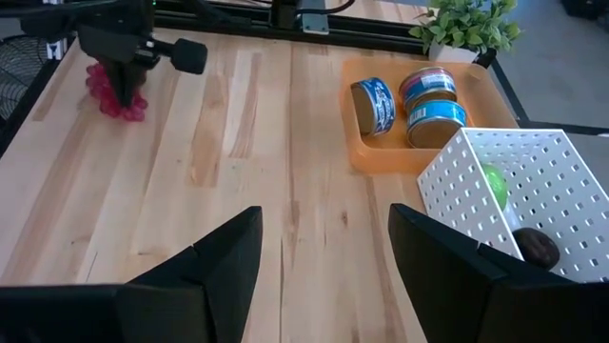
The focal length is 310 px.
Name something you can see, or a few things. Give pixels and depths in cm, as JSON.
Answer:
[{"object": "basket", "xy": [515, 181], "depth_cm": 44.4}]

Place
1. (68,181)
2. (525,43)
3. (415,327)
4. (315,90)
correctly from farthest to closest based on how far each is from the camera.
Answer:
1. (525,43)
2. (315,90)
3. (68,181)
4. (415,327)

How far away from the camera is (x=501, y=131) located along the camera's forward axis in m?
0.368

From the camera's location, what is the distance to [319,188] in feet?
1.417

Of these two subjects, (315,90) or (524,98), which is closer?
(315,90)

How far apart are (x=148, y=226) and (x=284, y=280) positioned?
0.176 m

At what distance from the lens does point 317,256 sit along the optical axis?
38.0 cm

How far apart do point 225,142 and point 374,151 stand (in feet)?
0.695

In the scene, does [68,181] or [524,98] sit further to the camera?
[524,98]

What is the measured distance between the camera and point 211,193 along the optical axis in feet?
1.331

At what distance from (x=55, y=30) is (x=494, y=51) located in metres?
0.674

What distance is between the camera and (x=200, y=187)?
40.9 cm

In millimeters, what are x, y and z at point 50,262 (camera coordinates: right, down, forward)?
(-277, 103, 336)

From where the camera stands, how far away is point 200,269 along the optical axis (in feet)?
0.207

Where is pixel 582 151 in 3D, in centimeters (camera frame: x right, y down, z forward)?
(162.4, -9.8, 177.8)

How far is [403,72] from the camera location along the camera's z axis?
519 millimetres

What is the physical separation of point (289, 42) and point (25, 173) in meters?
0.461

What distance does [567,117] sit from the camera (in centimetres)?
193.1
